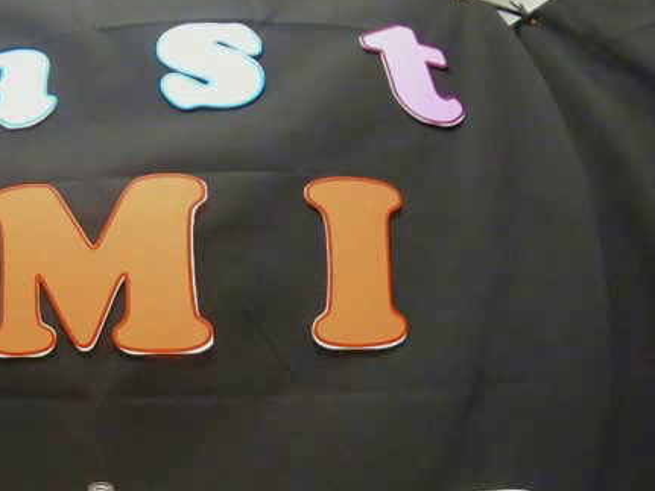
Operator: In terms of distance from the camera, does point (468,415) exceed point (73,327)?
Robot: Yes.
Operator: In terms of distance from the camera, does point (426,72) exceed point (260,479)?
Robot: Yes.
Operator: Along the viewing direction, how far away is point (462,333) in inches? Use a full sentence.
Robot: From the look of it, point (462,333) is 31.9 inches from the camera.
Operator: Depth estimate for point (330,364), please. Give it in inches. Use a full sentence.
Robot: The estimated depth of point (330,364) from the camera is 29.2 inches.
